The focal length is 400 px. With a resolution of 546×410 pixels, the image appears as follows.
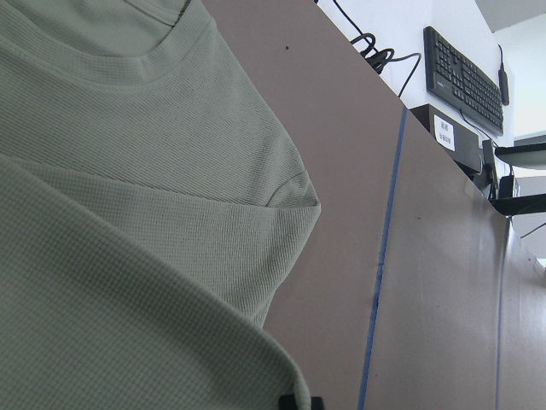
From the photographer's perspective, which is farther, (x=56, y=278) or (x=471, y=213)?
(x=471, y=213)

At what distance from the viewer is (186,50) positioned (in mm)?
300

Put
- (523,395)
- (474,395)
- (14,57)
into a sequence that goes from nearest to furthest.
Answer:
(14,57), (474,395), (523,395)

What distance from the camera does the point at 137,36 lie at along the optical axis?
0.274m

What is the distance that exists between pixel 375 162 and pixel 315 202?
14.1 cm

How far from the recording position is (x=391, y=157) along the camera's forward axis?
0.504m

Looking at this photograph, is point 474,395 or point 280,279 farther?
point 474,395

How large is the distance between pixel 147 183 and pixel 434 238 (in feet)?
1.436

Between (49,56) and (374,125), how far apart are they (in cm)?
35.8

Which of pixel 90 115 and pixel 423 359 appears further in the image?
pixel 423 359

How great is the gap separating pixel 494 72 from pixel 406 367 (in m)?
1.069

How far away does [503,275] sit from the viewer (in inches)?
29.85

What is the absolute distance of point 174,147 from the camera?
28.6cm

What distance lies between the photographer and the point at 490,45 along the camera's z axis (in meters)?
1.204

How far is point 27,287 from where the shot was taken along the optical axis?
0.592 feet

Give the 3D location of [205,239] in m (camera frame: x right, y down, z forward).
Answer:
(-0.051, 0.024, 0.296)

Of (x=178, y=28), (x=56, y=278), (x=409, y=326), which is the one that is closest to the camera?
(x=56, y=278)

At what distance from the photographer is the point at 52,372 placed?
0.176m

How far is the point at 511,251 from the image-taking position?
80.6cm

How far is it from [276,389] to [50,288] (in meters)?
0.113

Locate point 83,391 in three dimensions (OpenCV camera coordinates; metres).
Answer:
(-0.084, 0.081, 0.175)

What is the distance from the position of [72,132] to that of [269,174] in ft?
0.530

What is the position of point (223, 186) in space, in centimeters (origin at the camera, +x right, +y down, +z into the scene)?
(-4.0, -1.6, 31.4)
